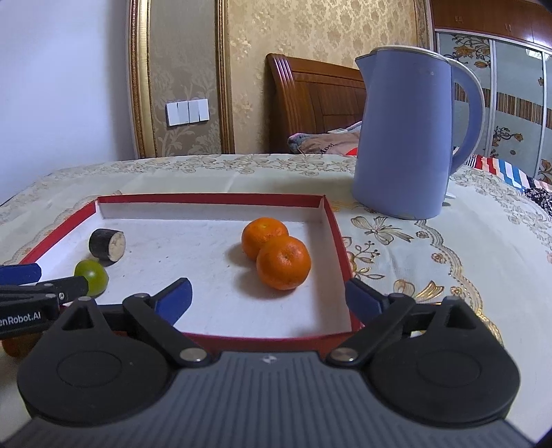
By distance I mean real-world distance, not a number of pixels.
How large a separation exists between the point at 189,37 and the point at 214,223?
88.9cm

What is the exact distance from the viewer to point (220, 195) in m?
0.30

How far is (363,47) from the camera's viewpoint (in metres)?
1.44

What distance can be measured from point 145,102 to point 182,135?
20.9 centimetres

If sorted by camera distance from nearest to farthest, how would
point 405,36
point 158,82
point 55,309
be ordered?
point 55,309 → point 158,82 → point 405,36

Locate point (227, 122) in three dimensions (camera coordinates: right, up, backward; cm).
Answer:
(-17.5, 40.3, -102.6)

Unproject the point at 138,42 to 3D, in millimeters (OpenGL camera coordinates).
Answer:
(-460, 623, -664)

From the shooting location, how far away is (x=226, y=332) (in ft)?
0.56

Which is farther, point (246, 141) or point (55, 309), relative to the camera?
point (246, 141)

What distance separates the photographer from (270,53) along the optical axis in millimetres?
1062

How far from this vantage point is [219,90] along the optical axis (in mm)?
952

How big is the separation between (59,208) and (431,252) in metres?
0.60

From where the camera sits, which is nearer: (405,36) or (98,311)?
(98,311)

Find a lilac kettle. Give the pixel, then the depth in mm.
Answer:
[410,137], 278 mm

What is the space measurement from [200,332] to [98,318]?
0.11 metres

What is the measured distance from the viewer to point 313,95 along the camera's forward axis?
119.7 centimetres

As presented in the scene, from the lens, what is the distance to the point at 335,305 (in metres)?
0.19

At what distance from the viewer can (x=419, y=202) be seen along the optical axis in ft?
0.99
